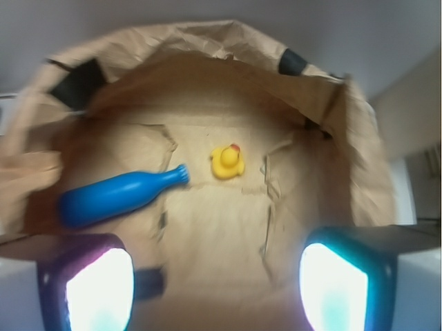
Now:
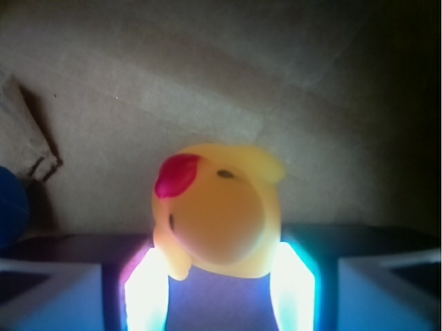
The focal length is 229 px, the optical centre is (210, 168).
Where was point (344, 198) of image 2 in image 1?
[251, 128]
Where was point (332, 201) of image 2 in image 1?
[248, 130]
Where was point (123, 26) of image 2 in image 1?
[181, 108]
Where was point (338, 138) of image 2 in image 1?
[242, 114]
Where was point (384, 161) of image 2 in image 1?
[257, 115]
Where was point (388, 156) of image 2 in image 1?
[257, 113]
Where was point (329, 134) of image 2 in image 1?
[239, 114]
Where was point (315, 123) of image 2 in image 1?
[234, 113]
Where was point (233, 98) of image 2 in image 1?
[212, 115]
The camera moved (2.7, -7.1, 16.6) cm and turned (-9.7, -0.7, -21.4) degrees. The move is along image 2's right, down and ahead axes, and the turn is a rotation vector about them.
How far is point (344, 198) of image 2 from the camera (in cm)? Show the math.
Match in image 1: (251, 128)
Lens distortion: too large to triangulate
Depth: about 6.6 cm
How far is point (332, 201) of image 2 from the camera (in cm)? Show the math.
Match in image 1: (248, 130)
Lens distortion: small
Without the rotation = (248, 130) rotated by (9.7, 0.7, 21.4) degrees = (271, 107)
Disparity in y = 107 - 201 = -94 px
Pixels from centre = 107 - 168 = -61 px
Depth = (focal length * move down - pixels from centre * move ahead) / disparity = (229 * (-7.1) - (-61) * 16.6) / (-94) = (-1625.9 - (-1012.6)) / (-94) = -613.3 / (-94) = 6.5 cm
